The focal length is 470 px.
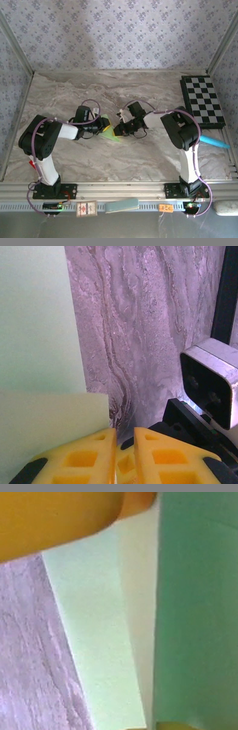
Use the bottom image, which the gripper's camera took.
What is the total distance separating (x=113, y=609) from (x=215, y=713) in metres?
0.04

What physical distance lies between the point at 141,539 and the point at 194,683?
31mm

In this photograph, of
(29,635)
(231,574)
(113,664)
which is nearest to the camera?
(231,574)

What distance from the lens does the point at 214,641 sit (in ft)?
0.28

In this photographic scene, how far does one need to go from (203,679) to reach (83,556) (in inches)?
2.11

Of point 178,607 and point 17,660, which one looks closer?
point 178,607

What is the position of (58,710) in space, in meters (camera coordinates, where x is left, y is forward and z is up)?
(0.019, 0.160, -0.032)

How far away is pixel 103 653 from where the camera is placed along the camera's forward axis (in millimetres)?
127

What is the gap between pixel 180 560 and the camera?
8.8cm

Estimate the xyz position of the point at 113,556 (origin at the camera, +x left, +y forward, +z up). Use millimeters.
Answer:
(1, 114, 13)

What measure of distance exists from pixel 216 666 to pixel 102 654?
4.7cm

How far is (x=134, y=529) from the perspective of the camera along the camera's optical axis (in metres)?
0.10

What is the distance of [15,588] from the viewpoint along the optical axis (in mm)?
182

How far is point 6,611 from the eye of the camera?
19.3cm

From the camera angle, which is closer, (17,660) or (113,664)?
(113,664)

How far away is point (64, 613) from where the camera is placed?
14.4 cm

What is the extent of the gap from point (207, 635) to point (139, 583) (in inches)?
0.92

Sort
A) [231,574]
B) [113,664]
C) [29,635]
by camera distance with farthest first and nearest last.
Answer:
[29,635], [113,664], [231,574]

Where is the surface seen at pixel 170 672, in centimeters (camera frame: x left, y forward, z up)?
(-1.1, 9.6, -1.2)

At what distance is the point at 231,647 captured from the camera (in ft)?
0.27

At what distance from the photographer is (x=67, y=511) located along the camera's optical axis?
53 millimetres
